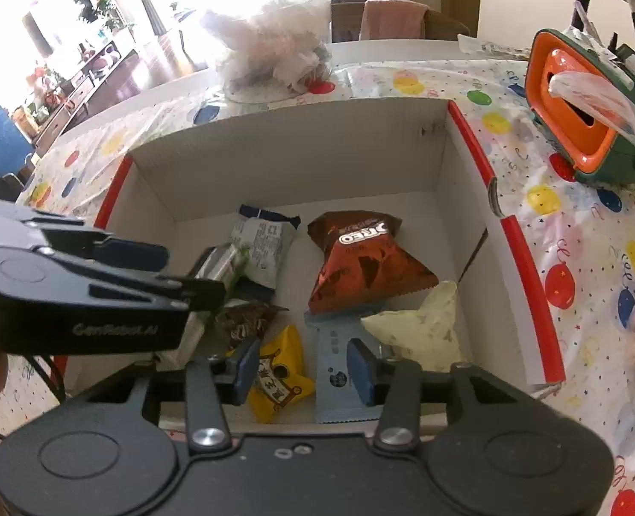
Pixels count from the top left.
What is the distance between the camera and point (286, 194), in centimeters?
30 cm
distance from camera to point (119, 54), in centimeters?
280 cm
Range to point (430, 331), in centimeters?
18 cm
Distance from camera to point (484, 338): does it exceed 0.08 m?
yes
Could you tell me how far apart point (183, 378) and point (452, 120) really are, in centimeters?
24 cm
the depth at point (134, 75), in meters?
2.79 m
